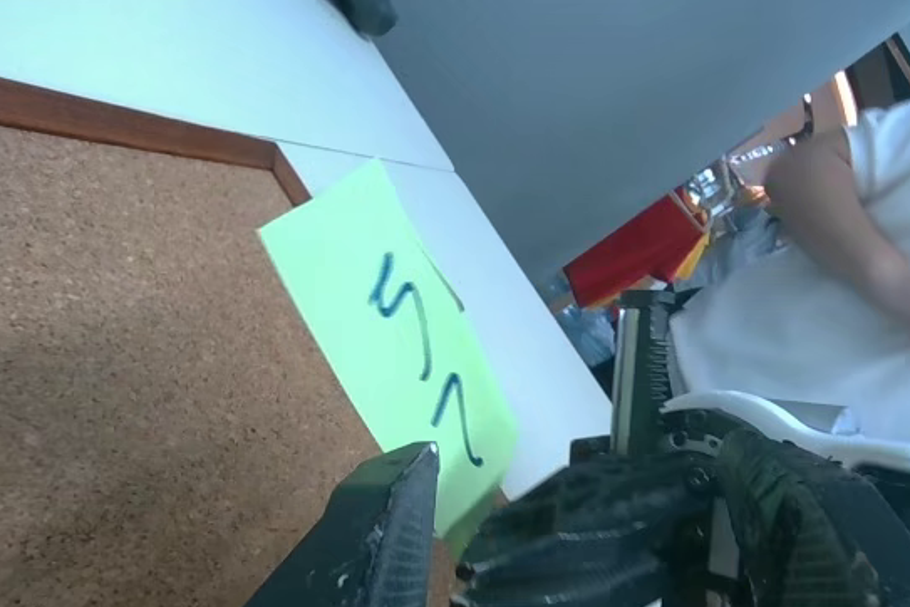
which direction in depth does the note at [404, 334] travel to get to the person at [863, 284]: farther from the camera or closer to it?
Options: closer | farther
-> farther
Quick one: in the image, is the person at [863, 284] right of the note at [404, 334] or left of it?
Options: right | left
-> right
